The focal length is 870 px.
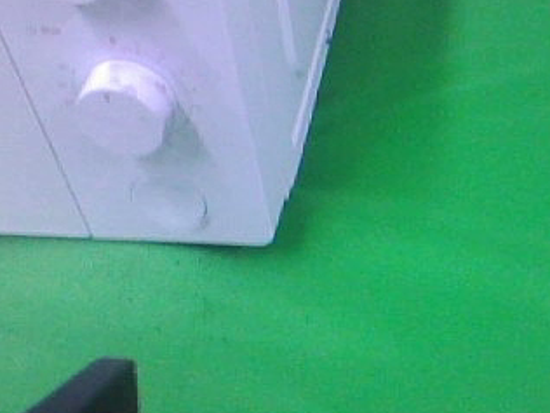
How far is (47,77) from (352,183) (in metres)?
0.164

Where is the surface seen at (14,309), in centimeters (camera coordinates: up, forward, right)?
(-4.8, 43.1, -12.1)

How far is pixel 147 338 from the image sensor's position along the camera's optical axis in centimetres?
40.9

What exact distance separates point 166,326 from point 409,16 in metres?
0.265

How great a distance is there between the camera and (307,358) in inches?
15.33

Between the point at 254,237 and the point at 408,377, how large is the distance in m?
0.101

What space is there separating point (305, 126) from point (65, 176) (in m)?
0.125

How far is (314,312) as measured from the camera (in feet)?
1.331

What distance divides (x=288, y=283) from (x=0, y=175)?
0.462ft

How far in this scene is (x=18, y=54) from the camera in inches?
14.32

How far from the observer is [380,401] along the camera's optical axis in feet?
1.211

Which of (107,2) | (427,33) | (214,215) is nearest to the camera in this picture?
(107,2)

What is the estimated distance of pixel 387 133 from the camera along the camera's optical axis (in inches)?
18.96

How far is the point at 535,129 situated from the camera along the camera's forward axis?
1.539ft

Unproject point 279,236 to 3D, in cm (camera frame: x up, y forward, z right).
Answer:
(-1.5, 44.1, 0.2)

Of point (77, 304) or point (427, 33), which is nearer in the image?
point (77, 304)

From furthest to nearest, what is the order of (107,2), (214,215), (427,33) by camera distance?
1. (427,33)
2. (214,215)
3. (107,2)

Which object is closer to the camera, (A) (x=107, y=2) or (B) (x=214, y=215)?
(A) (x=107, y=2)

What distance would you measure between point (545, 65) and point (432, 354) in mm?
215

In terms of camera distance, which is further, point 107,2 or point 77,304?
point 77,304

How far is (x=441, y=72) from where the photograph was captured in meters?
0.512

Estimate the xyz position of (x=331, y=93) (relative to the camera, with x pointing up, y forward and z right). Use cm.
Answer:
(6.7, 51.2, 3.3)

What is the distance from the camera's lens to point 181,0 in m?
0.327
